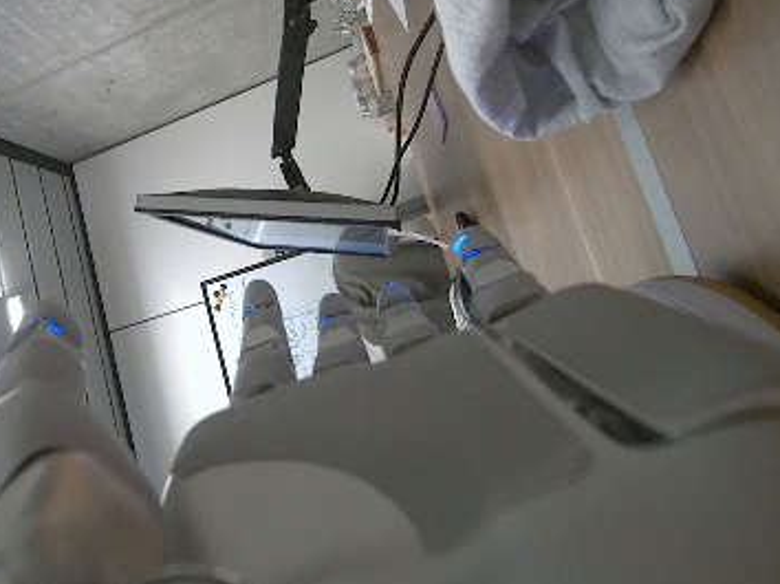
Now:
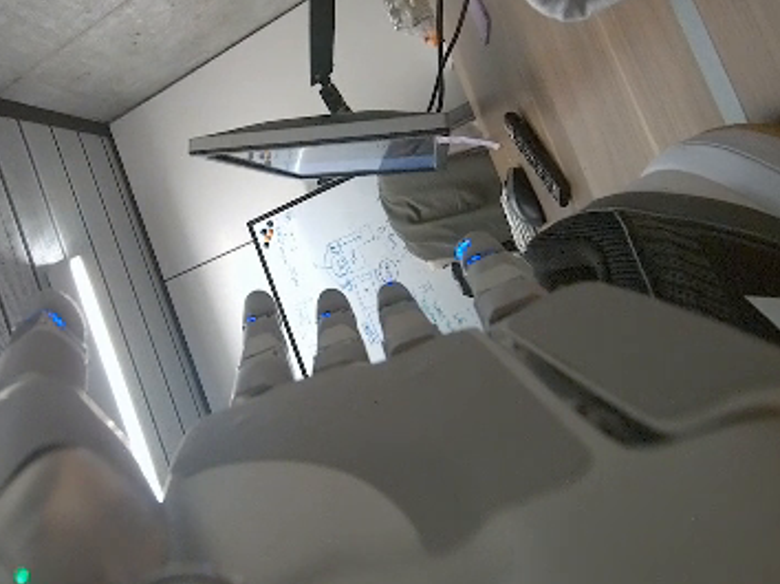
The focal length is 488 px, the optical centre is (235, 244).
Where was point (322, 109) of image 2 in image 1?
[281, 183]
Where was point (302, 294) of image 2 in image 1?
hidden
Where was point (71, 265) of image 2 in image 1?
[9, 305]
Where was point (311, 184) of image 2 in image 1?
[268, 253]
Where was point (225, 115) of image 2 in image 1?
[189, 174]
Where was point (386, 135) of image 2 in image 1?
[338, 220]
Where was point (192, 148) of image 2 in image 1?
[141, 206]
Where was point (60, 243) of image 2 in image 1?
[1, 280]
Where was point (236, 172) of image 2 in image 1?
[191, 234]
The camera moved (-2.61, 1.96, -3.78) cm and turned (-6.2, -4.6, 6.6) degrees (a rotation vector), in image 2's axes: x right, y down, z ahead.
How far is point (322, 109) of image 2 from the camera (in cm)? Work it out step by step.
Match in image 1: (281, 183)
Lens distortion: small, but non-square pixels can throw off triangulation
Depth ≈ 237.6 cm
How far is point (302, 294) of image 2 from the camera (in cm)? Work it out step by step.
Match in image 1: hidden, so can't triangulate
Depth ≈ 222.2 cm
